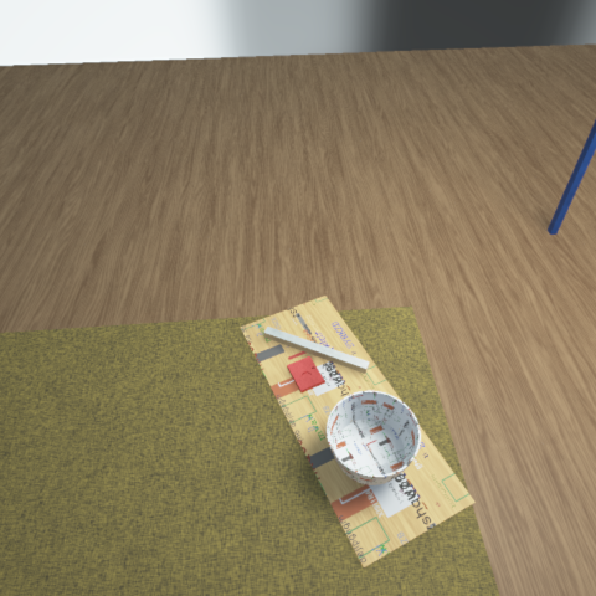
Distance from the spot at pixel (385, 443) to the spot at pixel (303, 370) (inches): 9.5 inches
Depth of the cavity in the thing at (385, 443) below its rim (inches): 3.0 inches
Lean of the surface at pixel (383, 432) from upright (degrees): 90°
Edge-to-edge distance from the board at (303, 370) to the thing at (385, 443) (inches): 4.1 inches
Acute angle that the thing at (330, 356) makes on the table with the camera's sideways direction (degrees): 26°
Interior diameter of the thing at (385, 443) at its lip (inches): 6.6 inches
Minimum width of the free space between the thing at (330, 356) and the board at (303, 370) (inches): 0.4 inches
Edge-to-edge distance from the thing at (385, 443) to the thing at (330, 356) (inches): 4.1 inches
